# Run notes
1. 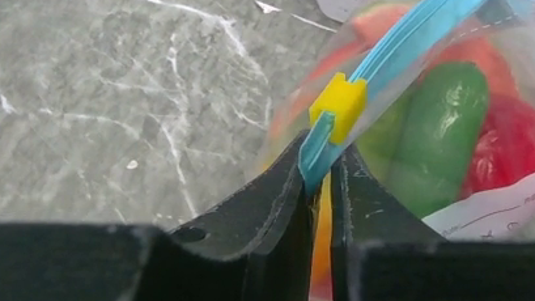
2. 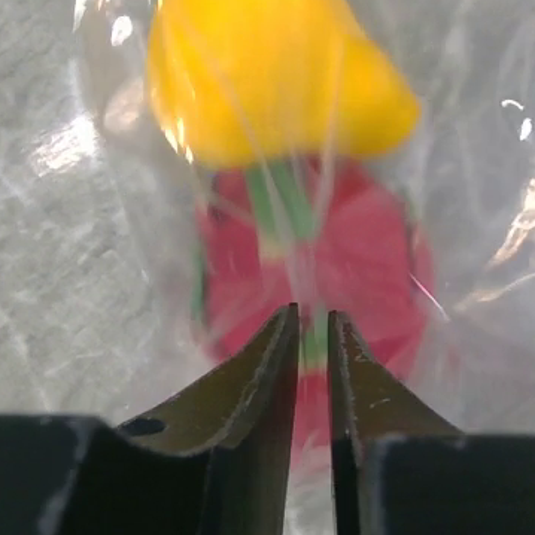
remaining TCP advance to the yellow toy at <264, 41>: 121 millimeters
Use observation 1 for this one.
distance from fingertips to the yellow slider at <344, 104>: 22 millimeters
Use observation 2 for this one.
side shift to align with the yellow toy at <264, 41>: 23 millimeters to the left
